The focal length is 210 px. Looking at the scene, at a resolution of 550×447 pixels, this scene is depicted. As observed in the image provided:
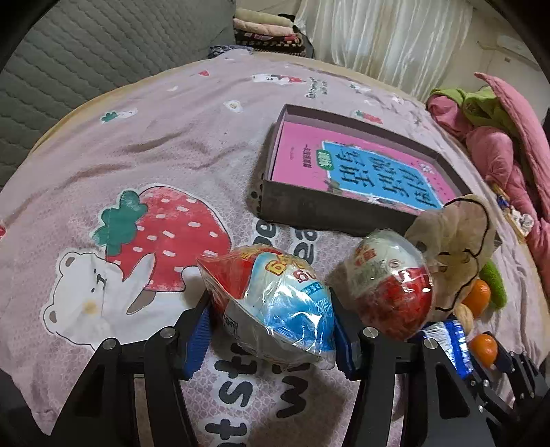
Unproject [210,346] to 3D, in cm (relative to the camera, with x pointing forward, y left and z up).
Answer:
(10.2, 3.3, -6.1)

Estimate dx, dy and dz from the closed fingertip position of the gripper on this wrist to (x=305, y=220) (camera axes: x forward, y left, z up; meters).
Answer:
(0.031, -0.026, 0.047)

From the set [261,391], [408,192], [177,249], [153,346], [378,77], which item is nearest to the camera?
[153,346]

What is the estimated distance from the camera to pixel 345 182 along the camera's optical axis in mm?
209

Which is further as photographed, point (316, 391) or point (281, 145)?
point (281, 145)

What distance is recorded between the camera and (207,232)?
0.468ft

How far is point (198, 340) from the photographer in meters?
0.075

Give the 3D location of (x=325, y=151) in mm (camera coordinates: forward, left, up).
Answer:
(252, -68, 108)

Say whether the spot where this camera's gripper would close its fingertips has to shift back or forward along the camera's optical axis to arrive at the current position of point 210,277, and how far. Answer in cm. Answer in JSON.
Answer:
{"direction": "back", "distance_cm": 3.9}

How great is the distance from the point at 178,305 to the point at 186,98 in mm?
370

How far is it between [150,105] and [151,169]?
214 millimetres

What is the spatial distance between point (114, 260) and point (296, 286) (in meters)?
0.135

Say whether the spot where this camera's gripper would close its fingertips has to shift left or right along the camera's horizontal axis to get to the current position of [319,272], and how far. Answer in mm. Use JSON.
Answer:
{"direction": "right", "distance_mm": 33}

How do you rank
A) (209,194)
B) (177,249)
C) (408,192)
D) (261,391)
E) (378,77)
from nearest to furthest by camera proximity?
(261,391)
(177,249)
(209,194)
(408,192)
(378,77)

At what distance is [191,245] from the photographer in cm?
13.5

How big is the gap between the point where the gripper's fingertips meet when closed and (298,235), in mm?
45

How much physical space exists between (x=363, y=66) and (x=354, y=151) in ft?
8.864

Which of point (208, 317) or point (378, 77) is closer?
point (208, 317)

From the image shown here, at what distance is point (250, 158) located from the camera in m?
0.222

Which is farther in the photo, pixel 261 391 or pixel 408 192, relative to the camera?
pixel 408 192

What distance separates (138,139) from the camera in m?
0.213

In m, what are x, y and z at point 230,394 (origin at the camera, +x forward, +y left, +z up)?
(0.088, 0.022, -0.084)

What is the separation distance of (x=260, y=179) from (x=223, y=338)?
0.481 ft

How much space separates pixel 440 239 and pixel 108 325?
23.4 cm

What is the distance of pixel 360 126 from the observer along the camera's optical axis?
296mm

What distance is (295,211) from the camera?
157 millimetres

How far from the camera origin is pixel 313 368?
0.103 metres
